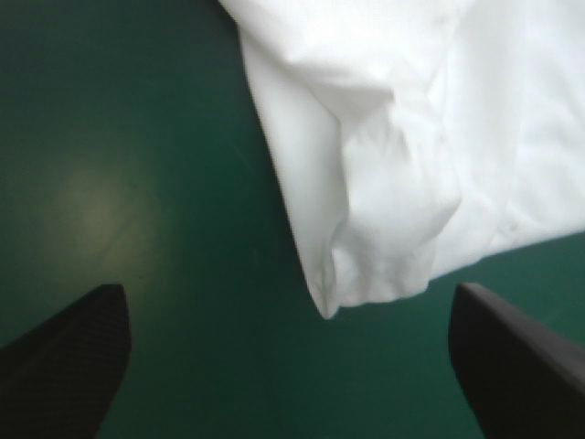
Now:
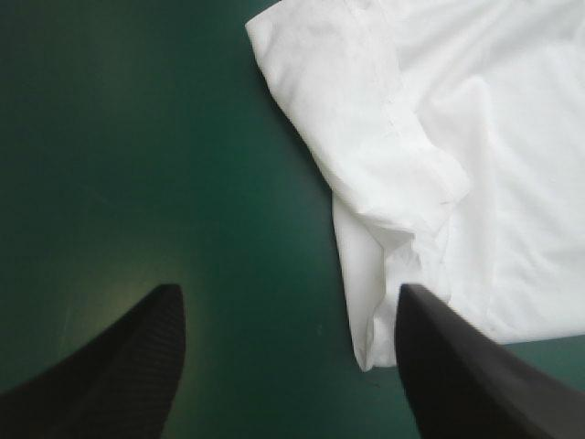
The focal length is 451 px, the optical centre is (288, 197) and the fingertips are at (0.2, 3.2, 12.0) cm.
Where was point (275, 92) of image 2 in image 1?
out of view
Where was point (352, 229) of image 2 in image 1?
[281, 89]
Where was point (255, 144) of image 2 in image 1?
out of view
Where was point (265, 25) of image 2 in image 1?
out of view
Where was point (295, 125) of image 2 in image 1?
out of view
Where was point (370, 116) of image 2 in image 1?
out of view
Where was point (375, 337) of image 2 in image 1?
[337, 276]
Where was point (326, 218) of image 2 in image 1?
[236, 74]
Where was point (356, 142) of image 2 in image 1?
out of view
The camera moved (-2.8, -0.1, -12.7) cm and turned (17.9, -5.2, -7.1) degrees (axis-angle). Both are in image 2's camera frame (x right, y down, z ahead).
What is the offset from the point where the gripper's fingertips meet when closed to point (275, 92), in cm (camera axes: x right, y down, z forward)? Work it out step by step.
Match in image 1: out of view, so can't triangulate
Depth ≈ 32.7 cm
Right of the camera = (x - centre x) × depth / focal length = (275 - 288) × 32.7 / 451 = -0.9 cm
Down from the camera = (y - centre y) × depth / focal length = (92 - 197) × 32.7 / 451 = -7.6 cm
From the fingertips = (right, down, depth) - fingertips = (-0.9, -7.6, 32.7) - (0.2, 3.2, 12.0) = (-1.1, -10.8, 20.7) cm
Between the fingers? no
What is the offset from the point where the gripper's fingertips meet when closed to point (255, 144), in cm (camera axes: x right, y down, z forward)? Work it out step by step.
Match in image 1: out of view, so can't triangulate
Depth ≈ 34.2 cm
Right of the camera = (x - centre x) × depth / focal length = (255 - 288) × 34.2 / 451 = -2.5 cm
Down from the camera = (y - centre y) × depth / focal length = (144 - 197) × 34.2 / 451 = -4.0 cm
From the fingertips = (right, down, depth) - fingertips = (-2.5, -4.0, 34.2) - (0.2, 3.2, 12.0) = (-2.7, -7.2, 22.2) cm
Between the fingers? no
